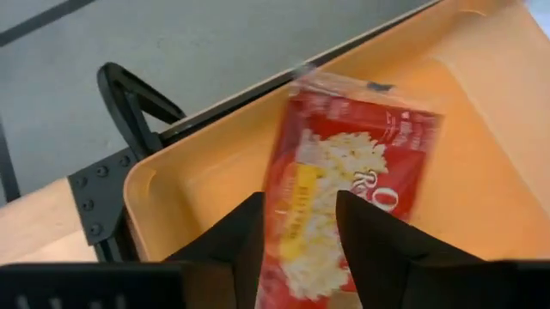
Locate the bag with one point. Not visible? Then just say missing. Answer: x=331, y=163
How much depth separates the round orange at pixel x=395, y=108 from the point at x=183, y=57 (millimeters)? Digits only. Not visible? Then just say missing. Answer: missing
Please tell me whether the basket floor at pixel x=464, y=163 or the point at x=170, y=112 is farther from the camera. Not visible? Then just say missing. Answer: point at x=170, y=112
